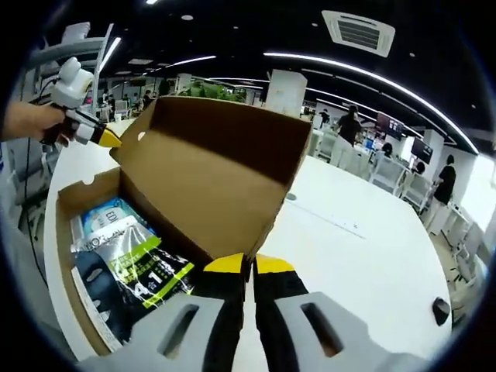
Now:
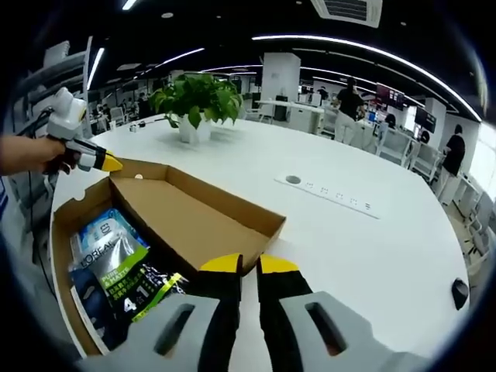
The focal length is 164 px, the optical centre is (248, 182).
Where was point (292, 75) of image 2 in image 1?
[297, 95]
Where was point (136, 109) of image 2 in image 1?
[140, 105]
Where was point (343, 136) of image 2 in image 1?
[339, 161]
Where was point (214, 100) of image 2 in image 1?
hidden
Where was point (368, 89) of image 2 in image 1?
[369, 116]
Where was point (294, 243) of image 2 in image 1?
[288, 251]
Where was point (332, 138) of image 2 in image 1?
[328, 161]
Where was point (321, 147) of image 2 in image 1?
[317, 170]
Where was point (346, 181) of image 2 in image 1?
[337, 203]
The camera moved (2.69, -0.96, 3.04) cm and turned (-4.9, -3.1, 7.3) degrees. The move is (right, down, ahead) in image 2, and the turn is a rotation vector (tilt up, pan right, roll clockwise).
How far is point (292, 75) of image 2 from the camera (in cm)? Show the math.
Same point in image 1: (297, 95)
Lens distortion: too large to triangulate
Depth ≈ 458.0 cm
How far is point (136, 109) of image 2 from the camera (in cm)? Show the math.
Same point in image 1: (140, 105)
Lens distortion: too large to triangulate
Depth ≈ 424.8 cm
